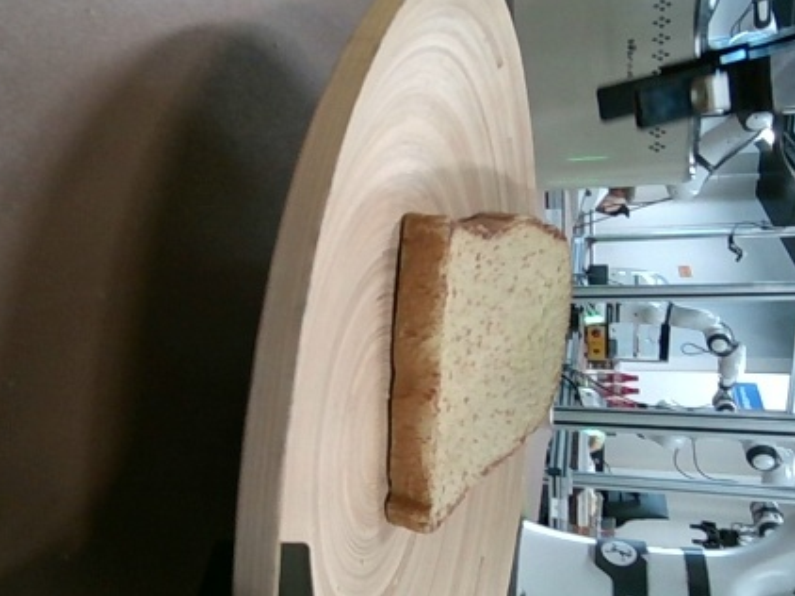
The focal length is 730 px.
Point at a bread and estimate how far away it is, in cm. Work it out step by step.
Location: (483, 280)
Edge pixels: (475, 483), (484, 216)
Span in pixels = √((484 - 475)² + (483 - 216)²) = 267 px
Physical span ≈ 9.5 cm
Depth = focal length × physical span / span in pixels = 730 × 9.5 / 267 = 26.0 cm
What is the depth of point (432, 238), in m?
0.219
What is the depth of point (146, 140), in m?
0.168
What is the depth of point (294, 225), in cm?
12.8
